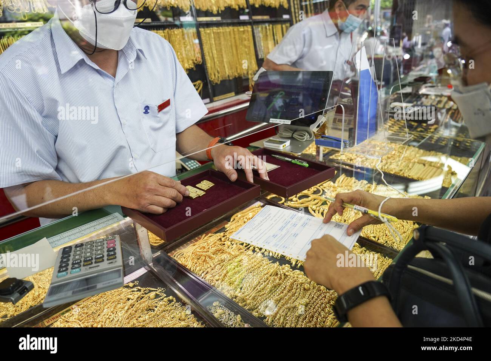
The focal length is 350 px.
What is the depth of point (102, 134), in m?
0.799
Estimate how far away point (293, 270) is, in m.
0.589
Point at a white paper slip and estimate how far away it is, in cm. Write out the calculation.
Pixel: (290, 232)
Edges: (233, 233), (358, 235)
Apparent size = sqrt((358 - 233)^2 + (235 - 233)^2) = 125 px
True size: about 23.3 cm
Distance = focal length * true size / apparent size = 350 * 23.3 / 125 = 65.2 cm
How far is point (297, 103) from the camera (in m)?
0.934
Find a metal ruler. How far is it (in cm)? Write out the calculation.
Pixel: (84, 230)
Edges: (49, 243), (122, 216)
Apparent size = sqrt((122 - 49)^2 + (243 - 216)^2) = 78 px
True size: about 14.3 cm
Distance = focal length * true size / apparent size = 350 * 14.3 / 78 = 64.2 cm
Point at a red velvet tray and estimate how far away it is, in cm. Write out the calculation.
Pixel: (197, 205)
Edges: (143, 226), (257, 185)
Apparent size = sqrt((257 - 143)^2 + (226 - 185)^2) = 121 px
True size: about 22.8 cm
Distance = focal length * true size / apparent size = 350 * 22.8 / 121 = 66.0 cm
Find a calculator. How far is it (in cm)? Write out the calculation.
Pixel: (85, 271)
Edges: (43, 302), (121, 248)
Apparent size = sqrt((121 - 43)^2 + (302 - 248)^2) = 95 px
True size: about 14.4 cm
Distance = focal length * true size / apparent size = 350 * 14.4 / 95 = 53.1 cm
